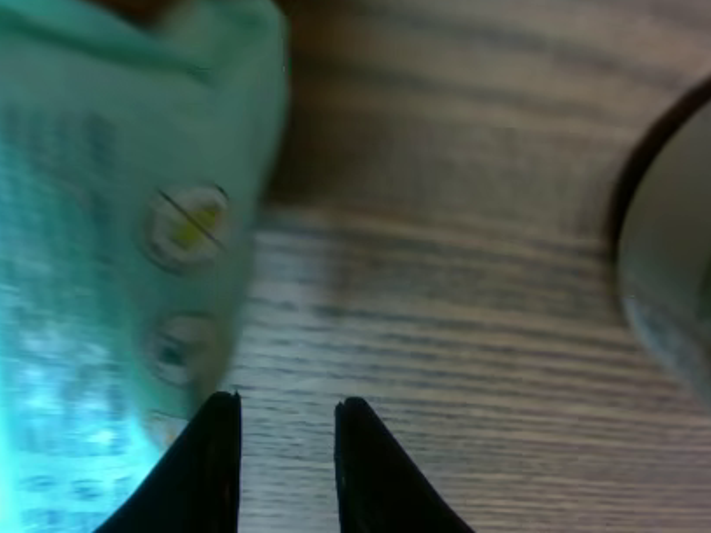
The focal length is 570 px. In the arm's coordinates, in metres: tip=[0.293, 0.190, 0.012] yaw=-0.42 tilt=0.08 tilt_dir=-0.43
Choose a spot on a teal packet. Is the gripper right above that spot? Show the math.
Teal packet: at (9, 149)
Where the gripper would land: (285, 350)
Error right in the picture ≈ -0.034 m
Error up in the picture ≈ 0.051 m
Picture right, in the arm's axes = (cos(yaw), sin(yaw)) = (cos(-0.42), sin(-0.42)) = (0.913, -0.408)
Picture up, in the arm's axes = (-sin(yaw), cos(yaw)) = (0.408, 0.913)
Move = error right × picture right + error up × picture up = -0.034 × (0.913, -0.408) + 0.051 × (0.408, 0.913) = (-0.010, 0.060) m
New position = tip + move = (0.293, 0.190) + (-0.010, 0.060) = (0.283, 0.250) m
Length of the move = √((-0.010)² + 0.060²) = 0.061 m
Lined up (within 0.02 m)? 0.061 ≥ 0.02, so no
